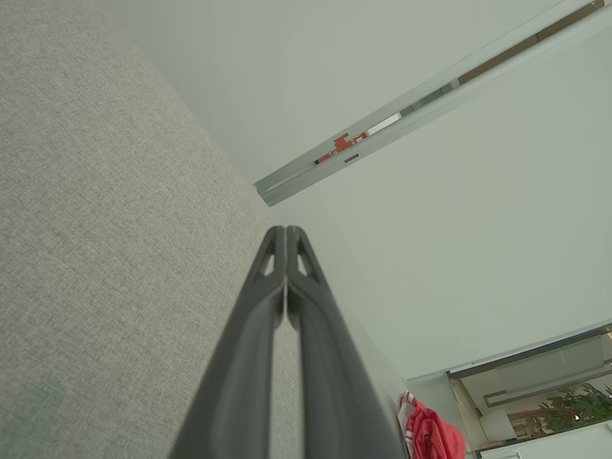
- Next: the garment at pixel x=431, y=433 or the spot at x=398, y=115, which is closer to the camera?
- the garment at pixel x=431, y=433
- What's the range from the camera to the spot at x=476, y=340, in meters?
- 1.093 meters
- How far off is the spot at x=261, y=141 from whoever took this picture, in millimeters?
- 725 millimeters
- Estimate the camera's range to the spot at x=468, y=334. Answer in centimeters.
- 107.7 centimeters
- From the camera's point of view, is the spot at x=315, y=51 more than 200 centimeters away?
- no
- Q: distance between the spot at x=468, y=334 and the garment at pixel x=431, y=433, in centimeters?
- 66.7 centimeters
